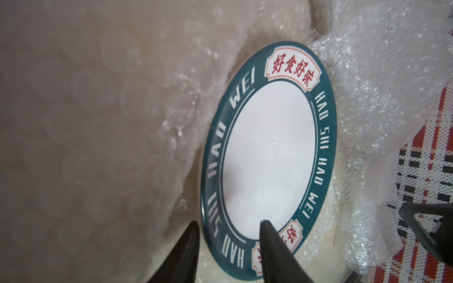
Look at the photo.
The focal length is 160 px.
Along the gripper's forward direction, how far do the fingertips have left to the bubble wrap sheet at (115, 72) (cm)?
About 1.4 cm, forward only.
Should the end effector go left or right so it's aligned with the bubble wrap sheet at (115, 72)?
Left.
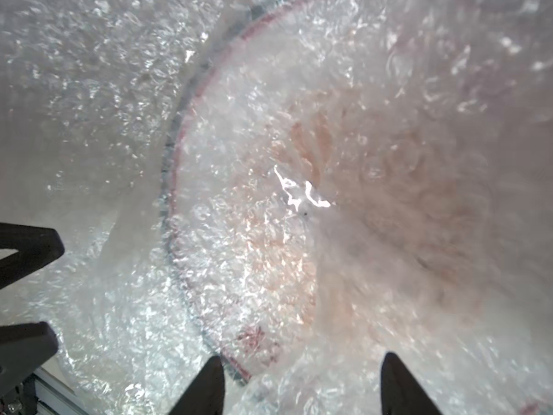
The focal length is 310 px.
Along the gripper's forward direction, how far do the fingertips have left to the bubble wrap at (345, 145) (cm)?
About 6.4 cm, forward only.
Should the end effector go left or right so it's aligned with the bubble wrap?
Right.
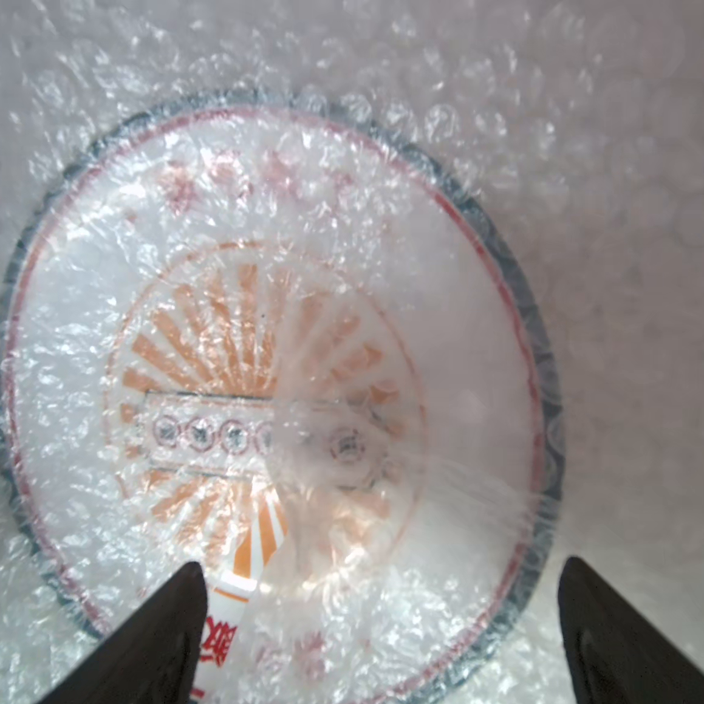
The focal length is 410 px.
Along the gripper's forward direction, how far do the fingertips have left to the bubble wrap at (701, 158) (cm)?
About 5.7 cm, forward only.
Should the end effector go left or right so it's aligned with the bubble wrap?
Right.
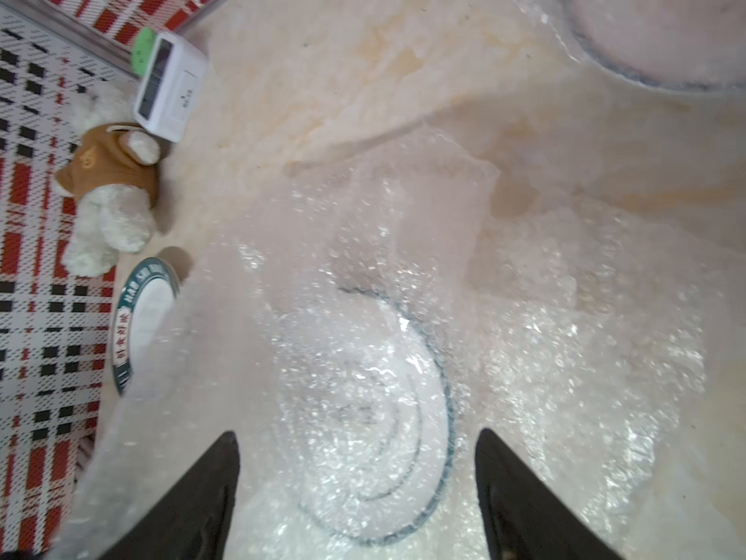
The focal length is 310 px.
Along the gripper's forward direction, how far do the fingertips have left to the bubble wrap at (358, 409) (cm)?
About 12.7 cm, forward only.
